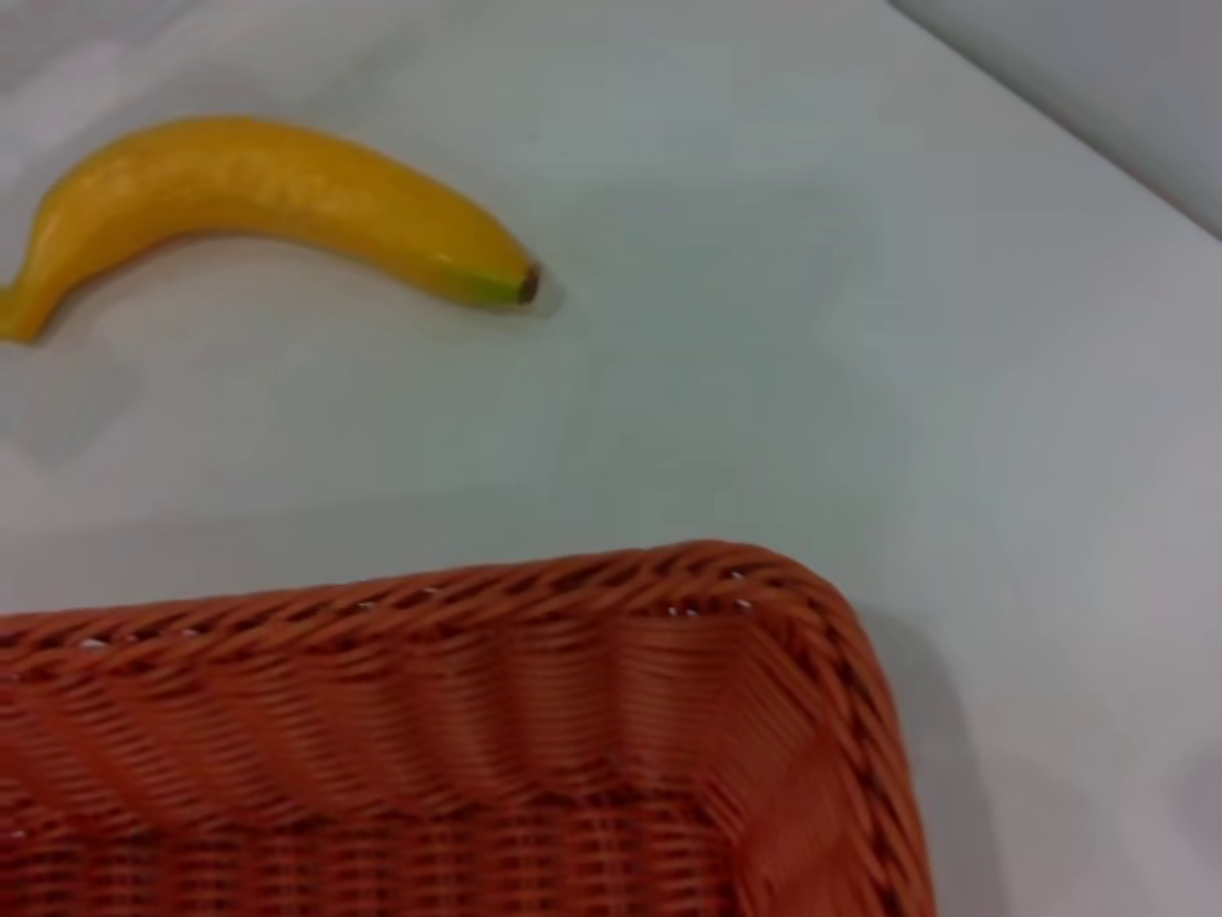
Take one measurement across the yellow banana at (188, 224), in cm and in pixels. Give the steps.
Actual size ≈ 14.5 cm
Edge pixels: (30, 236), (477, 204)
Size in pixels = √((477 - 30)² + (236 - 204)²) = 448 px
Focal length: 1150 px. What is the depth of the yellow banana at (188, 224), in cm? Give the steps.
Depth = focal length × actual size / size in pixels = 1150 × 14.5 / 448 = 37.2 cm
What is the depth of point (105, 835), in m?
0.32
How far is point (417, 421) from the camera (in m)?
0.37
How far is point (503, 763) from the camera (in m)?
0.30
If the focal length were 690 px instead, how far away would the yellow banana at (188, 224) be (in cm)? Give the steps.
Depth = focal length × actual size / size in pixels = 690 × 14.5 / 448 = 22.3 cm
